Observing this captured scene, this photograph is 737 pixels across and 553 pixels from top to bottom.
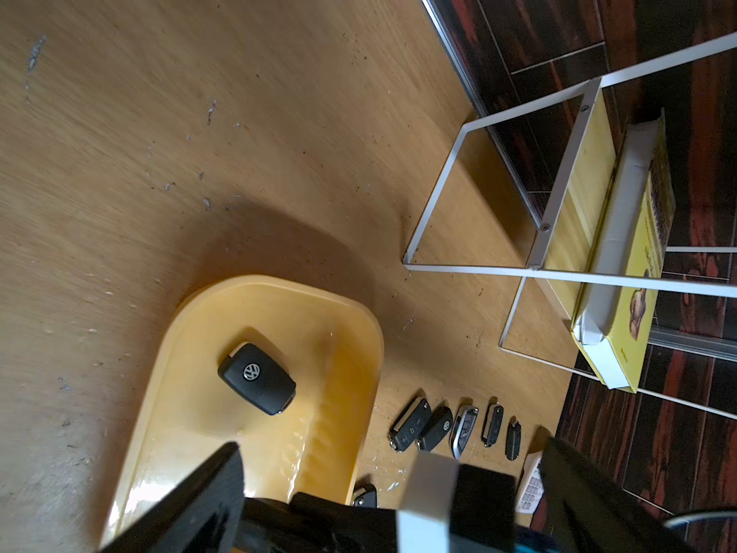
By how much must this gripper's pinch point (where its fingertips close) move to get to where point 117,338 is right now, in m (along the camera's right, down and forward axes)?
(-0.175, -0.012, 0.126)

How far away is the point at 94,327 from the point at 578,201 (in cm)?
39.2

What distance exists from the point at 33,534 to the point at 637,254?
20.71 inches

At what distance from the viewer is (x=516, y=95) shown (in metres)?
0.416

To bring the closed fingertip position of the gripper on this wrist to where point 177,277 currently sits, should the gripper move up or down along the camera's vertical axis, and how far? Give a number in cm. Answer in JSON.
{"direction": "up", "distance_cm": 5.1}

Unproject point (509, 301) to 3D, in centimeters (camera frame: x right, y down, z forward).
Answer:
(26.6, 4.4, 56.2)

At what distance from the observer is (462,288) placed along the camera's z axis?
0.464 m

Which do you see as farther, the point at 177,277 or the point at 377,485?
the point at 377,485

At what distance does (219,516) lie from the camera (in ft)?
0.278

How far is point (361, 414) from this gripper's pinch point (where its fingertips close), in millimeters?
197

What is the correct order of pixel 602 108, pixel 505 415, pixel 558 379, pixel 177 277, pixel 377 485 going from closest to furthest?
pixel 177 277, pixel 602 108, pixel 377 485, pixel 505 415, pixel 558 379

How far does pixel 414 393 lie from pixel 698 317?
678 mm

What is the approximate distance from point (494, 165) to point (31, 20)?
0.493 metres

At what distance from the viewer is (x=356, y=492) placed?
0.357 meters

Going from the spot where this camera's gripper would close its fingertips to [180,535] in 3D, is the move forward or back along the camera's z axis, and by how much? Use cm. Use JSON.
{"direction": "back", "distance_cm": 2.4}

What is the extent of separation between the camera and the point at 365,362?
288mm

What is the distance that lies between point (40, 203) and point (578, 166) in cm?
39.5

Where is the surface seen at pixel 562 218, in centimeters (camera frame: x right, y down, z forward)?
(17.0, -4.7, 25.9)

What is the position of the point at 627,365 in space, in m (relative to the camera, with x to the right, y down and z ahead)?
(0.287, 0.092, 0.323)

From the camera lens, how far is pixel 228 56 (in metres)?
0.246

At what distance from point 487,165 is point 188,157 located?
40.3 centimetres

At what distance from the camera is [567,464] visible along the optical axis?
68 mm

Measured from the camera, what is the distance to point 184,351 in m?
0.244

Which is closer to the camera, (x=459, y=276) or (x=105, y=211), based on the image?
(x=105, y=211)

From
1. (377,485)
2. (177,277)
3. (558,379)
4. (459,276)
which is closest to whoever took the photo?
(177,277)

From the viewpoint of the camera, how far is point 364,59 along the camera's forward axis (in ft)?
1.053

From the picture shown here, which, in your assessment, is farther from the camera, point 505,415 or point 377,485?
point 505,415
